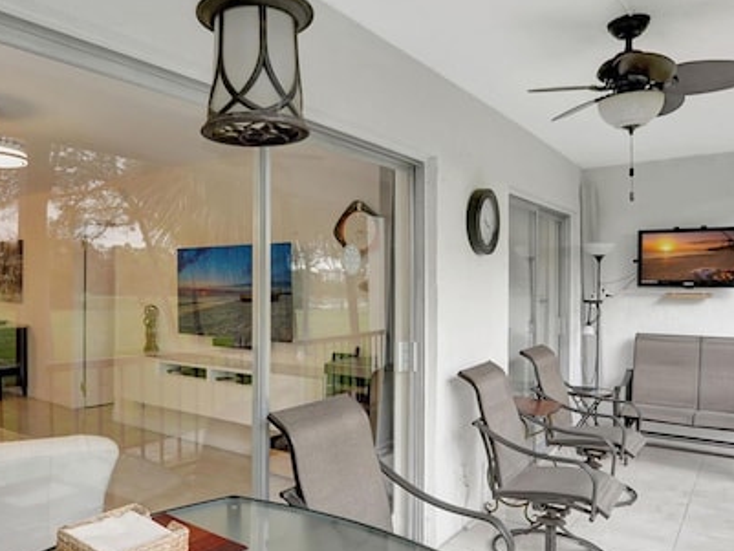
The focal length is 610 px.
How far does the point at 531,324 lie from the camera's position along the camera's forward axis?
5230mm

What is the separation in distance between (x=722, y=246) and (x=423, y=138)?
12.4ft

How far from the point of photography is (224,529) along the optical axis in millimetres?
1569

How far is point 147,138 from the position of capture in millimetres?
1987

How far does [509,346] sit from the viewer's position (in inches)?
181

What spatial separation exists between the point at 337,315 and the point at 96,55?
1605mm

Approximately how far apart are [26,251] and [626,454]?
3.68 metres

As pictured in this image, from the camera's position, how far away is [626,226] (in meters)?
6.22

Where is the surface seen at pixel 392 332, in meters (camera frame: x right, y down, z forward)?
(0.12, 0.30, 3.25)

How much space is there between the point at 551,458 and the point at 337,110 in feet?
6.55

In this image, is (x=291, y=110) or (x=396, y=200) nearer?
(x=291, y=110)

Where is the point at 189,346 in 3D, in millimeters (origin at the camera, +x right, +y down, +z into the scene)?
(-655, 262, 2176)

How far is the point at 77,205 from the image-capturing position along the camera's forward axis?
177 centimetres

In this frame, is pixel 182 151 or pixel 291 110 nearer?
pixel 291 110

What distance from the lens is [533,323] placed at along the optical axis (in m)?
5.28

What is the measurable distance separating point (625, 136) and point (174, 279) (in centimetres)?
413

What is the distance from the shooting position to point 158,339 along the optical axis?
208 cm

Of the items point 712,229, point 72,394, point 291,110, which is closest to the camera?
point 291,110

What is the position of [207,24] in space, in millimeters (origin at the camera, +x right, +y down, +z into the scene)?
(-315, -494, 1174)

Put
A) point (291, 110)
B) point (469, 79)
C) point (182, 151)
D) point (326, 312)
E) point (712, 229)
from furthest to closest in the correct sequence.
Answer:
point (712, 229), point (469, 79), point (326, 312), point (182, 151), point (291, 110)

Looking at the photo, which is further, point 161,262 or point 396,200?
point 396,200

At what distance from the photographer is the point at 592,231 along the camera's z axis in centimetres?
636

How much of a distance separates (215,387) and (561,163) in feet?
14.3
